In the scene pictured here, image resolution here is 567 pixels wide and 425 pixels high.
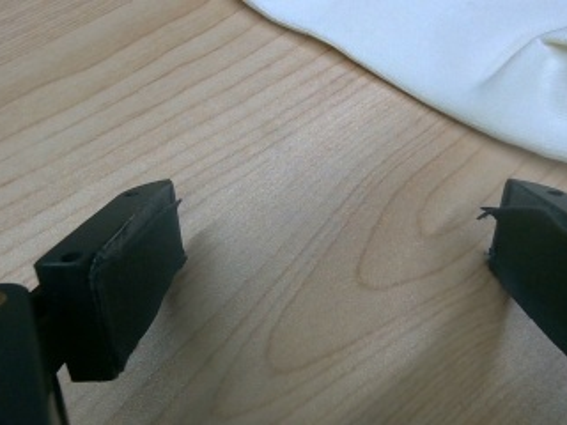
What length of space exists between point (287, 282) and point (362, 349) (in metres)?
0.024

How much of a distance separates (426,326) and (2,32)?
0.170 m

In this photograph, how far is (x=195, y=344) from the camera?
3.68 inches

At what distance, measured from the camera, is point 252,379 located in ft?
0.293

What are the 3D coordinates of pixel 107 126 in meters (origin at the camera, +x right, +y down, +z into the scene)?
(-0.054, -0.027, 0.122)

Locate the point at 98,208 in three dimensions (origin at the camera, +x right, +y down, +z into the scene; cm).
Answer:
(-5.1, -0.1, 11.0)

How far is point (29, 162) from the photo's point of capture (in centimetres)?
11.8

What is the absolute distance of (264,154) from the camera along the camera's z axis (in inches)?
4.48

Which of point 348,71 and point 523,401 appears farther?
point 348,71

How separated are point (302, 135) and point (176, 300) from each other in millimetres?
58

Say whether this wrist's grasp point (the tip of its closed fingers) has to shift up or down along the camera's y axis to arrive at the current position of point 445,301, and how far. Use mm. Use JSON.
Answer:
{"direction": "down", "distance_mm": 20}

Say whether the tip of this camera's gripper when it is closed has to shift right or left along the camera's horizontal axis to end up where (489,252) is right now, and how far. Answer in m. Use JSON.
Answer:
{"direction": "right", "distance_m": 0.036}

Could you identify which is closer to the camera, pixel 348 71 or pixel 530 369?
pixel 530 369

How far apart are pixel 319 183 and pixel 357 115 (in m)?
0.026

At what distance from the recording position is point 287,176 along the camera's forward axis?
0.111 meters

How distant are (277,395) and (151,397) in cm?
2.9

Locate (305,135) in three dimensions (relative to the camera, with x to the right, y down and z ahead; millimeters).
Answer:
(7, -23, 116)

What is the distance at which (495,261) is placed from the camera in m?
0.094

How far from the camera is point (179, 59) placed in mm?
132

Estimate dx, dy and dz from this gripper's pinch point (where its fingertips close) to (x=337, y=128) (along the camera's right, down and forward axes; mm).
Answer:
(-1, -28, 6)

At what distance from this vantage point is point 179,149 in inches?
4.60

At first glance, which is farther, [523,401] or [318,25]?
[318,25]

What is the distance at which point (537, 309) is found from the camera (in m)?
0.074

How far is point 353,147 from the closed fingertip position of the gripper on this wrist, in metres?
0.022

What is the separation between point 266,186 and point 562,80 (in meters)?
0.102
